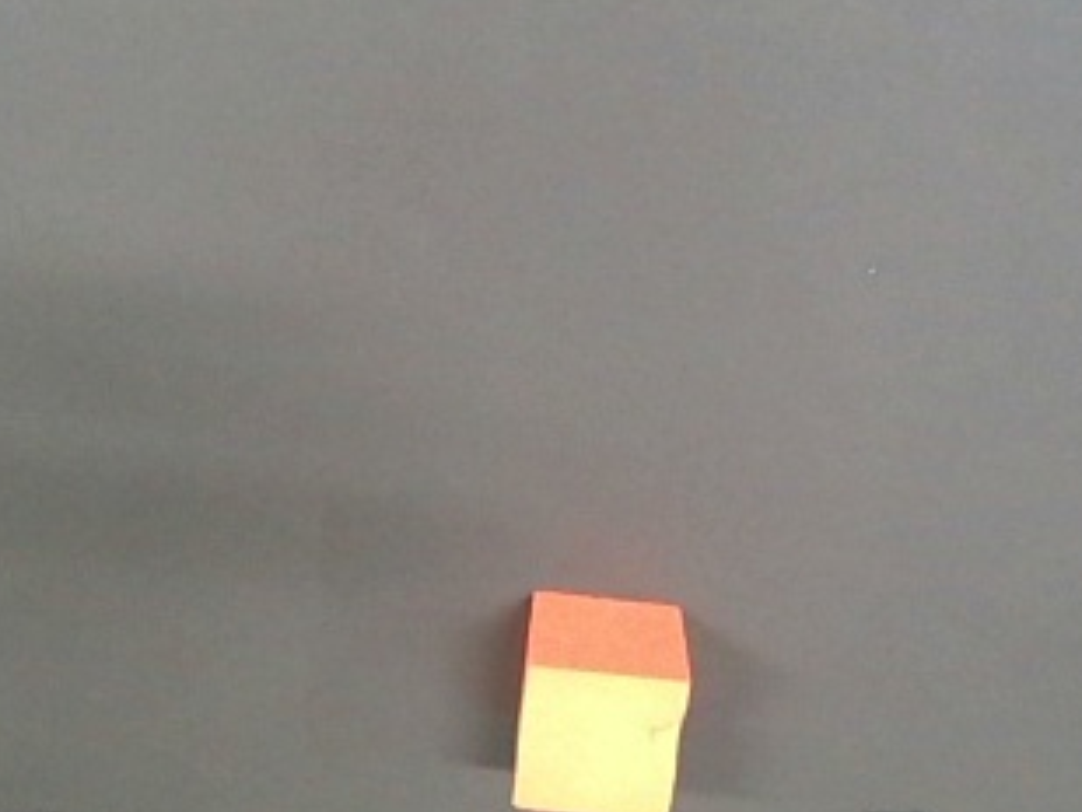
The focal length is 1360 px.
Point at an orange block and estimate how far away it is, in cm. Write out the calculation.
Pixel: (607, 659)
Edges: (524, 699), (684, 716)
Apparent span = sqrt((684 - 524)^2 + (716 - 699)^2) = 161 px
Real span ≈ 5.9 cm
Depth = focal length * real span / apparent span = 1360 * 5.9 / 161 = 49.8 cm
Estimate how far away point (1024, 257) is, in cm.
50.4
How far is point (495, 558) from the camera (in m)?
0.548
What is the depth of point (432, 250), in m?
0.510
